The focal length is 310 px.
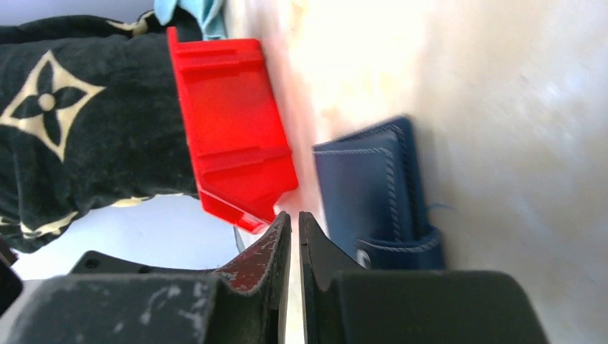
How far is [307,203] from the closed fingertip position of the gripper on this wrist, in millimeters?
101

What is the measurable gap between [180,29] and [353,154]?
52.1 centimetres

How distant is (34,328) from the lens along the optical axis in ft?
0.098

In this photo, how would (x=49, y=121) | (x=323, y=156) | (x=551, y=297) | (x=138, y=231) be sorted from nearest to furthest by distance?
(x=551, y=297) < (x=323, y=156) < (x=49, y=121) < (x=138, y=231)

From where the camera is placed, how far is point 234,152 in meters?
0.243

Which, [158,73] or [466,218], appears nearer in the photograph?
[466,218]

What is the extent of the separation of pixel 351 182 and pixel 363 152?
0.060 ft

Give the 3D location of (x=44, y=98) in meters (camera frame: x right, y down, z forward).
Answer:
(-0.381, -0.110, 0.448)

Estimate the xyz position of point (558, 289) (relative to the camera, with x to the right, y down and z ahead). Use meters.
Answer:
(0.065, 0.030, 0.078)

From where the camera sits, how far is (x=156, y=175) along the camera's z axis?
53.4cm

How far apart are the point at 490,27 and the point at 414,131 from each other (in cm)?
4.3

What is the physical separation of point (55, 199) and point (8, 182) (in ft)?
0.210

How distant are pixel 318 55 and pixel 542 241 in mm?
142

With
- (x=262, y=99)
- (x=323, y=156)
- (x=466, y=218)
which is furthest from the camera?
(x=262, y=99)

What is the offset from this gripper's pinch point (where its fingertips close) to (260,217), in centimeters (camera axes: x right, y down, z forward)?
(-3.0, 1.3, 9.3)

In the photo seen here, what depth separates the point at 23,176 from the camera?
46.6cm

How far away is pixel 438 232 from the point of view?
4.43 inches

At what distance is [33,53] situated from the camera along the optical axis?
469mm

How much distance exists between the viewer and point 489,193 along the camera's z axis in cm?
9.2

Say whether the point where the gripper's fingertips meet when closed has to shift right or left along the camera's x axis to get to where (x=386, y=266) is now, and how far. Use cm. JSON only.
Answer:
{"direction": "right", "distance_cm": 3.5}

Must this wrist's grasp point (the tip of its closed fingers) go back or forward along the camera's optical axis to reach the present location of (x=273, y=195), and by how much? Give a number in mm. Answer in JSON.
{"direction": "forward", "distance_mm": 102}

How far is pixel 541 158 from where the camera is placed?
76 mm

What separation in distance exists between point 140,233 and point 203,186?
26.78 inches

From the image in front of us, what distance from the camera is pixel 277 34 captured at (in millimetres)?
239

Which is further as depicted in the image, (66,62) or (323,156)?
(66,62)

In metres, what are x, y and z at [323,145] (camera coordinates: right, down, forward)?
(0.010, -0.014, 0.160)

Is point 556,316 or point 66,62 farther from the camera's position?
point 66,62
